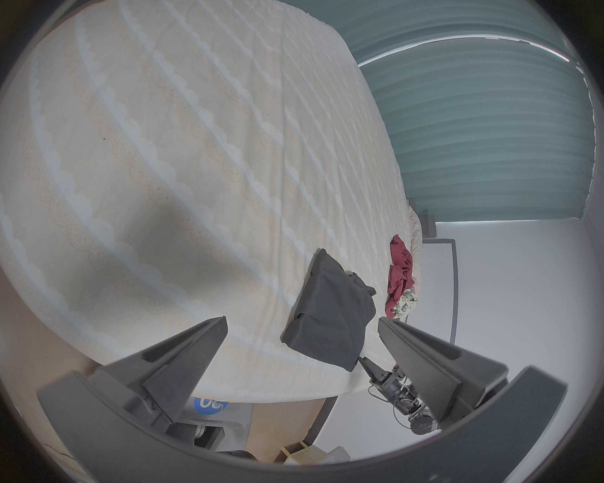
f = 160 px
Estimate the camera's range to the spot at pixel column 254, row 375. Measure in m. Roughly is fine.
0.18 m
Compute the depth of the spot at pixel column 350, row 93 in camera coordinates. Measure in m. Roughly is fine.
0.49 m
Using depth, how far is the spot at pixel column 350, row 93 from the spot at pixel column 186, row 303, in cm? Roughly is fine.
79 cm
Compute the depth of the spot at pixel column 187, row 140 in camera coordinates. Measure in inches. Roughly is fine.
5 in
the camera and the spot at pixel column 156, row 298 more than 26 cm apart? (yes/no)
no
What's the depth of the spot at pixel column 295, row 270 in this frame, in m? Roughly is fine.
0.25 m
